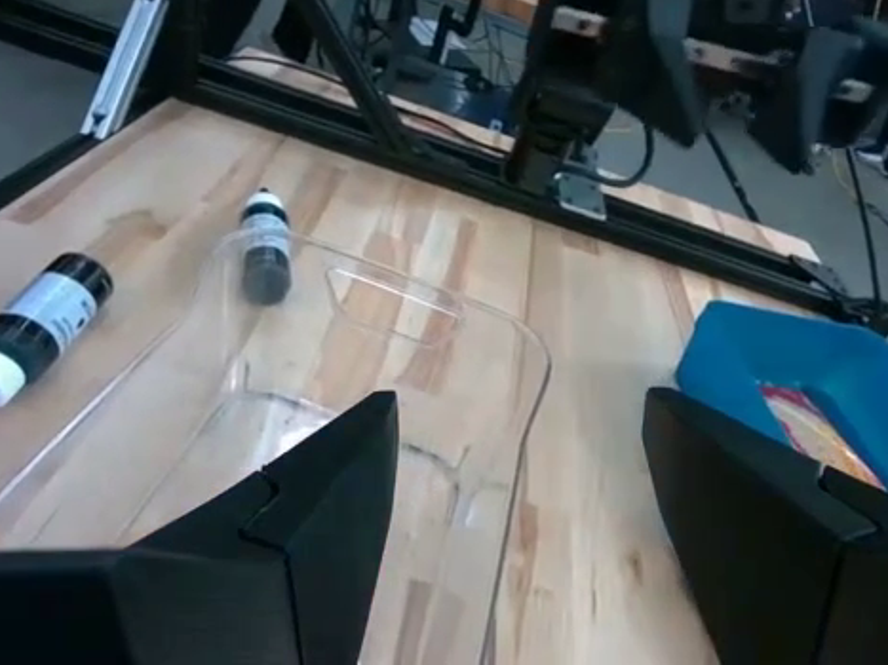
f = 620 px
Measured only along the gripper's pointing direction, how far away from the fingertips is the black bottle seen at (21,341)?
=> It's 0.183 metres.
how much to nudge the hand left or right for the black bottle seen at (21,341)
=> Probably 0.237 metres left.
